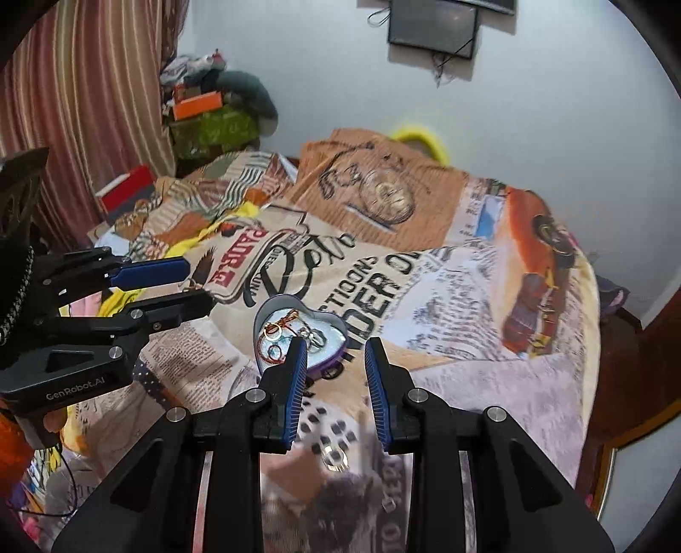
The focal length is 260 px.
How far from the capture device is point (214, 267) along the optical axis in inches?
13.58

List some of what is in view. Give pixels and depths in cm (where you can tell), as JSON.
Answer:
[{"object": "loose ring", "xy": [334, 457]}, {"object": "jewelry", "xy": [292, 326], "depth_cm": 28.0}]

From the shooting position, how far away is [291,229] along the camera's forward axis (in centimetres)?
52.0

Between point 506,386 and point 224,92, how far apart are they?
5.489 feet

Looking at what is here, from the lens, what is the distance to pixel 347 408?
0.687 ft

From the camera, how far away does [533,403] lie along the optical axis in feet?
0.707

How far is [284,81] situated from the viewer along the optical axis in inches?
48.24

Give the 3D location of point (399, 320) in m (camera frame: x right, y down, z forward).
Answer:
(0.079, 0.047, 0.303)

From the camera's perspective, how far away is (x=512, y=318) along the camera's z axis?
0.322 metres

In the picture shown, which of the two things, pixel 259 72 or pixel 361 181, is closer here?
pixel 361 181

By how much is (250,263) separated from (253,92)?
1.393 m

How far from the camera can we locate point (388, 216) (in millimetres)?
532

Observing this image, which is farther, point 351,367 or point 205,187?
point 205,187

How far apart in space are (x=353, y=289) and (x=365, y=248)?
0.132 metres

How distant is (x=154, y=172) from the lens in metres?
1.339

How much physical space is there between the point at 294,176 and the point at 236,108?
0.853m

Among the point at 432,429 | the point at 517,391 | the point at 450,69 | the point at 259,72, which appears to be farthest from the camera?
the point at 259,72

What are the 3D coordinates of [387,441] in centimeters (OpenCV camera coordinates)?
(1.6, 4.7, 6.6)
